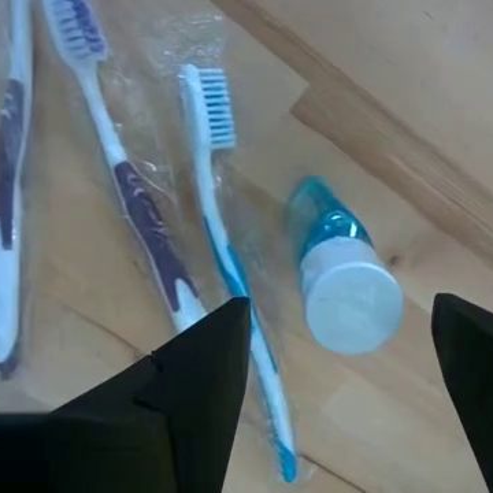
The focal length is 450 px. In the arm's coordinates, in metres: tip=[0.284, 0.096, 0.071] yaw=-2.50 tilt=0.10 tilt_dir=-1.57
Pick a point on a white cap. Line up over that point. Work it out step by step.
White cap: pixel (344, 286)
Spot straight below the gripper: (352, 318)
Error right in the picture ≈ -0.003 m
Error up in the picture ≈ 0.011 m
Picture right, in the arm's axes = (cos(yaw), sin(yaw)) = (cos(-2.50), sin(-2.50)) = (-0.801, -0.598)
Picture up, in the arm's axes = (-sin(yaw), cos(yaw)) = (0.598, -0.801)
Move = error right · picture right + error up · picture up = -0.003 · (-0.801, -0.598) + 0.011 · (0.598, -0.801) = (0.009, -0.007) m
Goal = tip + move = (0.284, 0.096) + (0.009, -0.007) = (0.293, 0.089) m
Length of the move = √(0.009² + (-0.007)²) = 0.011 m
Lined up before the move (within 0.02 m)? 0.011 < 0.02, so yes
